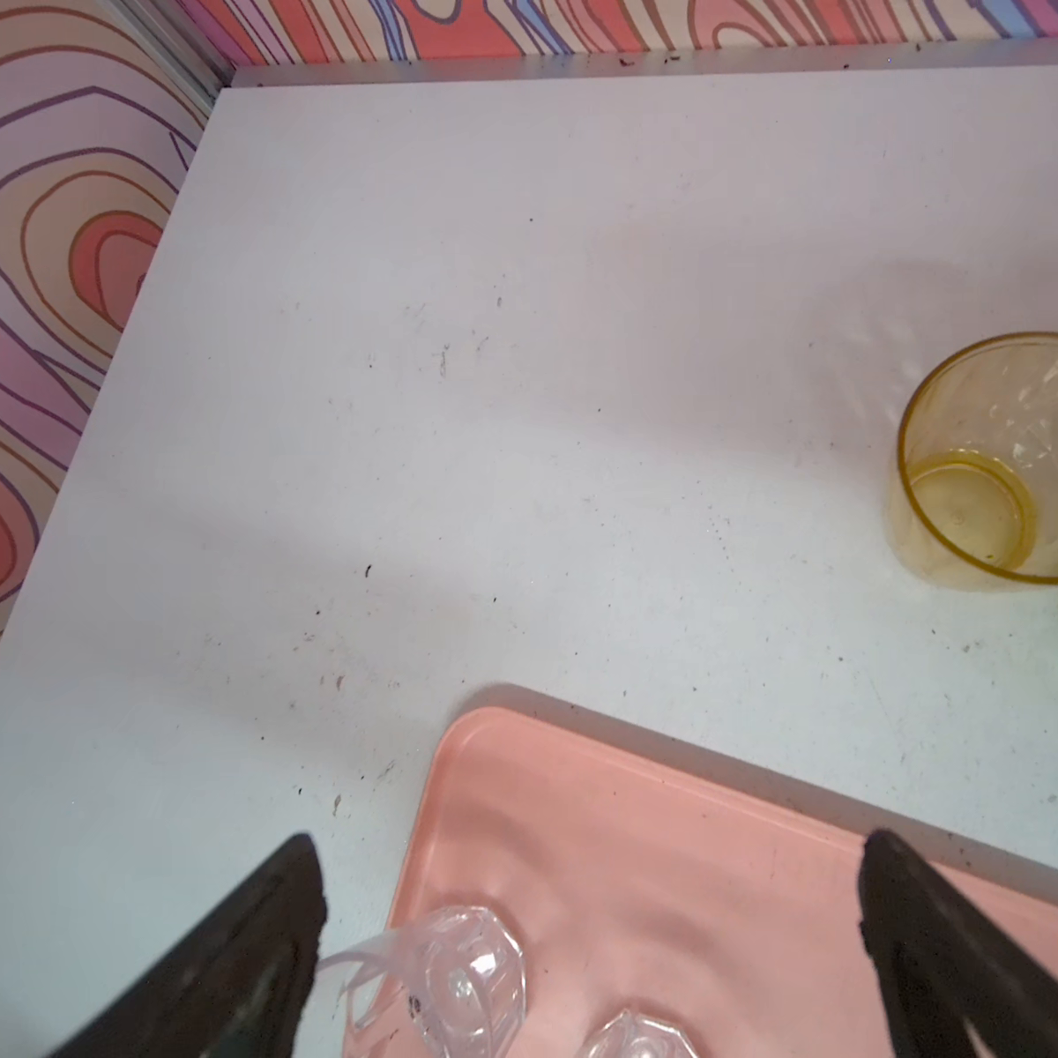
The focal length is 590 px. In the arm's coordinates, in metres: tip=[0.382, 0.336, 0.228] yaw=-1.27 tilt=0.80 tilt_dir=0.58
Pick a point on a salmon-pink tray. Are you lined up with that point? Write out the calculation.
Salmon-pink tray: at (670, 890)
Spot straight below the gripper: (705, 769)
Error right in the picture ≈ -0.019 m
Error up in the picture ≈ -0.051 m
Picture right, in the arm's axes = (cos(yaw), sin(yaw)) = (cos(-1.27), sin(-1.27)) = (0.296, -0.955)
Picture up, in the arm's axes = (-sin(yaw), cos(yaw)) = (0.955, 0.296)
Move = error right × picture right + error up × picture up = -0.019 × (0.296, -0.955) + (-0.051) × (0.955, 0.296) = (-0.054, 0.003) m
Goal = tip + move = (0.382, 0.336) + (-0.054, 0.003) = (0.328, 0.339) m
Distance to move = √((-0.054)² + 0.003²) = 0.054 m
Lined up (within 0.02 m)? 0.054 ≥ 0.02, so no
